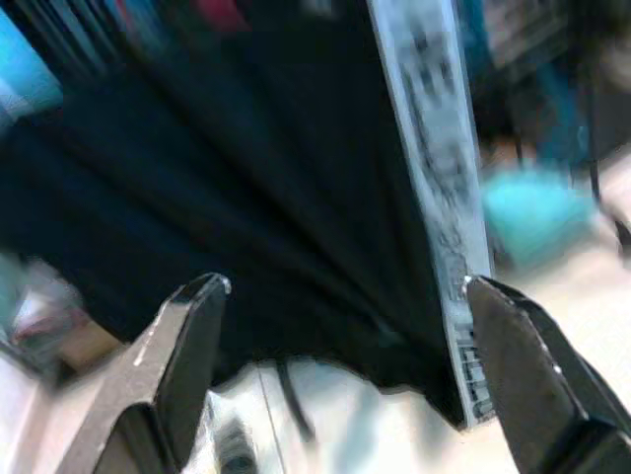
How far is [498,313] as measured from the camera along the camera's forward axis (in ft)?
0.295

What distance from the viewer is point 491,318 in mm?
93

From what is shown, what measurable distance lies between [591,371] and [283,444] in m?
1.054

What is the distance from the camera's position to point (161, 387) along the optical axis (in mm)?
65

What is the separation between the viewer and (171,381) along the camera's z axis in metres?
0.068

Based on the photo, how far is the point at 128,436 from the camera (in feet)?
0.203

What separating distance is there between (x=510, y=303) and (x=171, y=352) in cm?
6.9

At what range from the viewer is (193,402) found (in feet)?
0.254

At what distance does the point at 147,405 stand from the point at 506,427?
0.074m

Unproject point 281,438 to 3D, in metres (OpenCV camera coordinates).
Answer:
(-0.088, 0.509, 1.002)

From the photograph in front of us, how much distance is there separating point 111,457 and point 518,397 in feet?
0.245

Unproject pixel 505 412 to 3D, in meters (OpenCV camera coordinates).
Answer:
(0.041, 0.038, 0.087)

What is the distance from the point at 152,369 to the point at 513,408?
0.072 meters

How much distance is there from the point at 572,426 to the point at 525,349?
0.052 ft

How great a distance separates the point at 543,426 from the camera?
0.236ft

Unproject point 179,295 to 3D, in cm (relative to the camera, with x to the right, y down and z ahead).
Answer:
(-3.0, 1.3, 8.7)

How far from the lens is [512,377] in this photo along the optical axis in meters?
0.083

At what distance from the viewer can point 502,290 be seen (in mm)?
91
